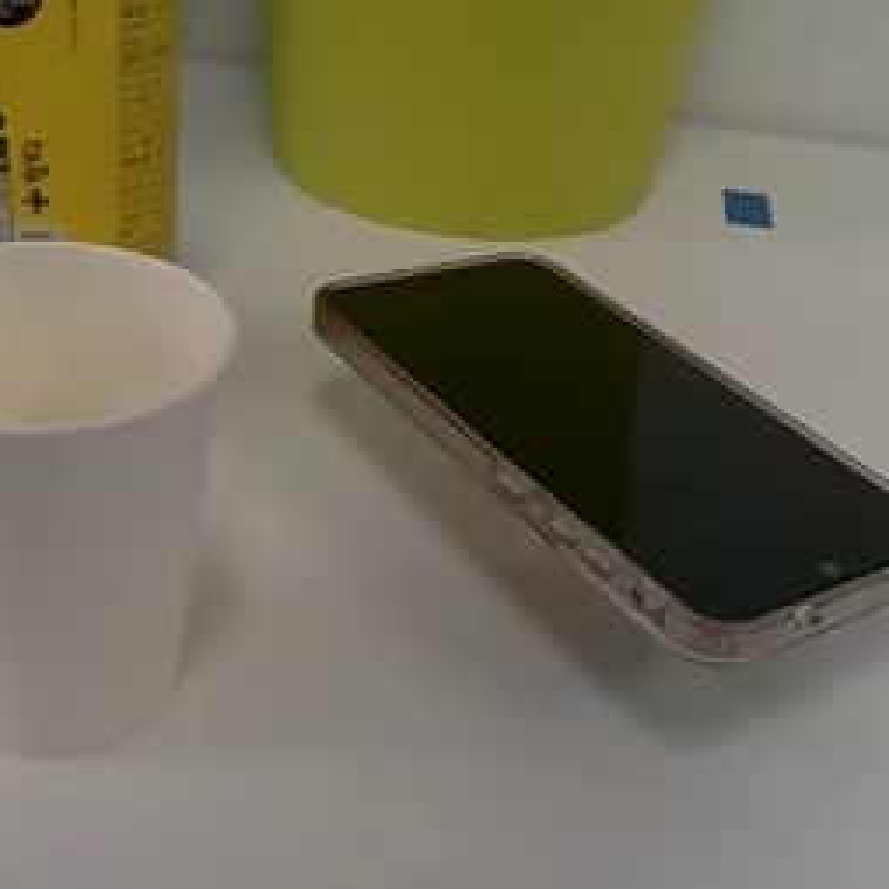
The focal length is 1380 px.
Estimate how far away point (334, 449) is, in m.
0.38
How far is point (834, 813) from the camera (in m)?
0.28
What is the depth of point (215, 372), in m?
0.24
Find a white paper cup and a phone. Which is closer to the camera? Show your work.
White paper cup: pixel (36, 463), depth ~ 22.4 cm
Phone: pixel (687, 502), depth ~ 30.2 cm
Comparison: 22.4 < 30.2
Closer to the camera: white paper cup
